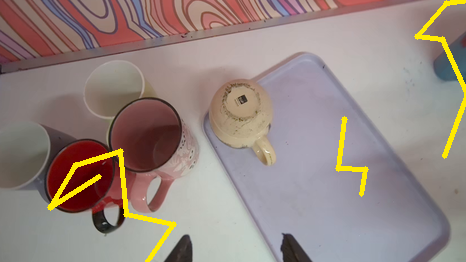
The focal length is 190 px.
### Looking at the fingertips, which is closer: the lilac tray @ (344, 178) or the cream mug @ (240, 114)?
When the lilac tray @ (344, 178) and the cream mug @ (240, 114) are compared by distance to the fingertips, the closer is the cream mug.

